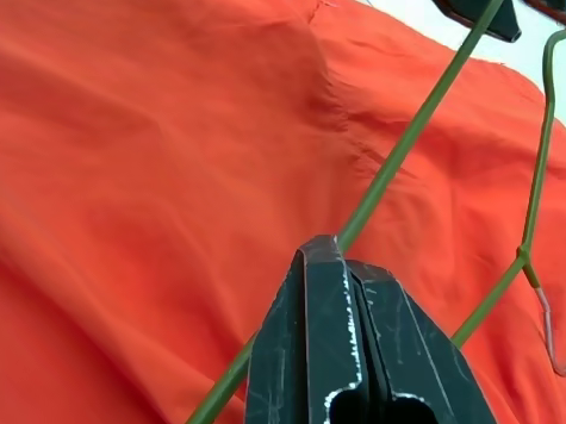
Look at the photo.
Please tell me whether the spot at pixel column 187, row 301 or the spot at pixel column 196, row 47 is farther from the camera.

The spot at pixel column 196, row 47, by depth.

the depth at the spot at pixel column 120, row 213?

I'd say 17.3 cm.

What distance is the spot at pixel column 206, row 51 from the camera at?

I'd estimate 22.3 cm.

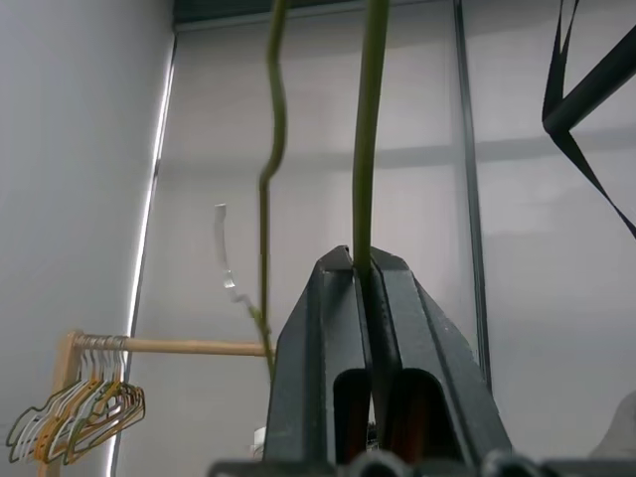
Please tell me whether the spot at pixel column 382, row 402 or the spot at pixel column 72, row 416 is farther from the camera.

The spot at pixel column 72, row 416, by depth.

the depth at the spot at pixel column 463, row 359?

I'd say 6.6 cm.

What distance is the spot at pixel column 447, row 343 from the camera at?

I'd estimate 6.7 cm.

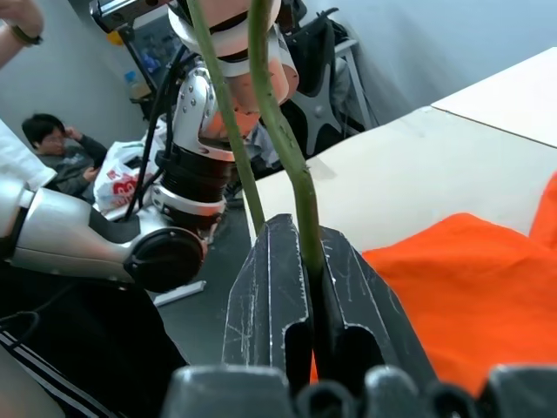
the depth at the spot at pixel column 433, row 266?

I'd say 28.0 cm.

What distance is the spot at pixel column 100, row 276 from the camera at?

I'd estimate 29.5 cm.

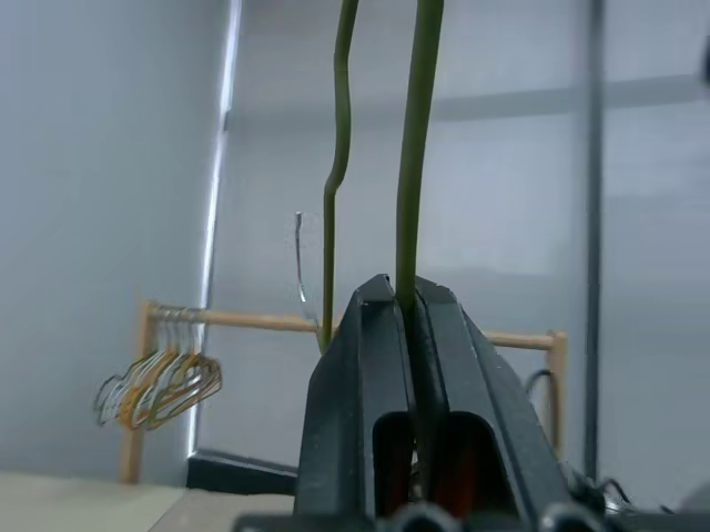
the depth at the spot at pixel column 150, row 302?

I'd say 84.0 cm.

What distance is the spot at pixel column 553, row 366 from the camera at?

I'd estimate 66.8 cm.

